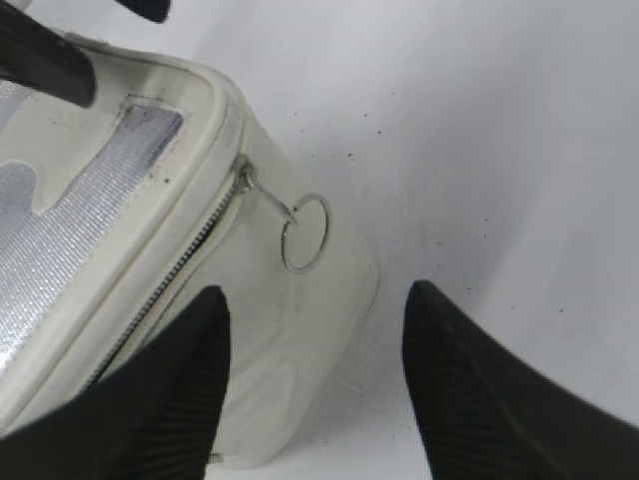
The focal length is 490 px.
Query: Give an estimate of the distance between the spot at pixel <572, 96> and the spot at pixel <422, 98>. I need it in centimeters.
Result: around 6.9 centimeters
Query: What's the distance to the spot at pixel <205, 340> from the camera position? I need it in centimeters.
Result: around 9.8 centimeters
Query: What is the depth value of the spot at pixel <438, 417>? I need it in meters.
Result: around 0.095 meters
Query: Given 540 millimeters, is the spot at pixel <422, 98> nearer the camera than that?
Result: yep
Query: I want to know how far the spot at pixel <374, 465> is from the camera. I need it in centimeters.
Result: around 20.0 centimeters
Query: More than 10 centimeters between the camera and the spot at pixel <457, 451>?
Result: nope
